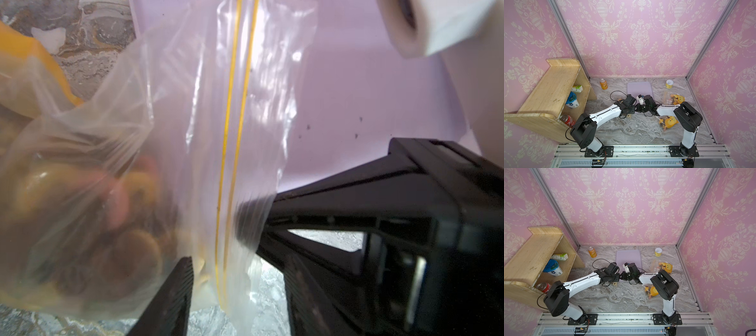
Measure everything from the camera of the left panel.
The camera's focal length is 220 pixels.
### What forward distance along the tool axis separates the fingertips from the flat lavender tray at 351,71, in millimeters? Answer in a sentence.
The remaining forward travel before the fingers are even with the flat lavender tray at 351,71 is 132 millimeters.

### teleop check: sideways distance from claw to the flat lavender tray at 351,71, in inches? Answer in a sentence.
For the fingers to line up with the flat lavender tray at 351,71, the hand should shift 3.8 inches to the right.

